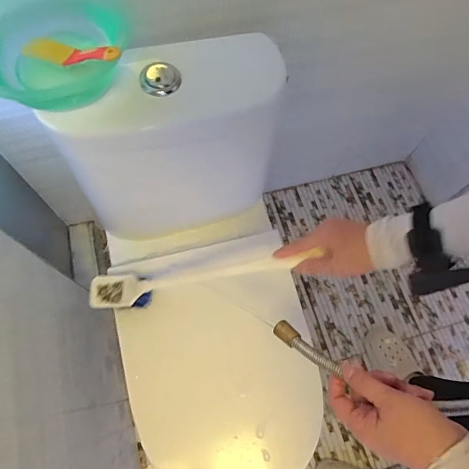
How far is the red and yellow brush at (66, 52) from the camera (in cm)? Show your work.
Edge pixels: (23, 48), (119, 58)
Physical span across the view ≈ 11.9 cm
Apparent span = √((119 - 23)² + (58 - 48)²) = 97 px
Focal length ≈ 370 px
Depth = focal length · physical span / apparent span = 370 · 11.9 / 97 = 45.4 cm
